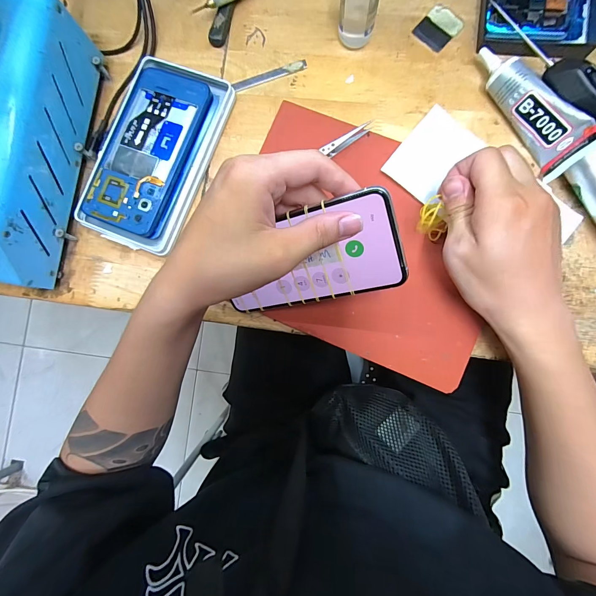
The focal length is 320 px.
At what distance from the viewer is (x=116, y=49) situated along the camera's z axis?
33.9 cm

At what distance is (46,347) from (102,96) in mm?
1117

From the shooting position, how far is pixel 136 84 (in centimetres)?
32.2

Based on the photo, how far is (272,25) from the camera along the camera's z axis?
1.080ft

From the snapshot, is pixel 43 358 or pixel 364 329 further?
pixel 43 358

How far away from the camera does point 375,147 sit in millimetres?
304

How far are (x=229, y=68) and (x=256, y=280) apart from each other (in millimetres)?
262

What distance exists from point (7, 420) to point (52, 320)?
360mm

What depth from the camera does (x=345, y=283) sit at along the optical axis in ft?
0.817

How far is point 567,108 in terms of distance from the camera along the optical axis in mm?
267

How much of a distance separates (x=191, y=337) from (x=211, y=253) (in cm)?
9.5

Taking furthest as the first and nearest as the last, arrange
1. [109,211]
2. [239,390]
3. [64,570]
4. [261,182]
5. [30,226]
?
[239,390]
[109,211]
[30,226]
[64,570]
[261,182]

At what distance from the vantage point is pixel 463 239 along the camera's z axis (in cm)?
23.2

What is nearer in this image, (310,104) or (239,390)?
(310,104)

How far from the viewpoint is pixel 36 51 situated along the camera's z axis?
257mm

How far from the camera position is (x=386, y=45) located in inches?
12.52

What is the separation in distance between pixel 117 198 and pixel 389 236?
25.9cm

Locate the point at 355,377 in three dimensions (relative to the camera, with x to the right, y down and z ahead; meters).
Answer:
(0.104, 0.145, 0.584)

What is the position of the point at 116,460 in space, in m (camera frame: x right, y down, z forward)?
(-0.158, 0.141, 0.279)

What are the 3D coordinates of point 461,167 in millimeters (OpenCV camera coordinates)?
(126, -101, 247)

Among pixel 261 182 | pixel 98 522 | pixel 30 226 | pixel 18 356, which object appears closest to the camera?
pixel 261 182

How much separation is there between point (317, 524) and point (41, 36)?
1.528 ft

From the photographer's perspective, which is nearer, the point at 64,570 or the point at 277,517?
the point at 64,570
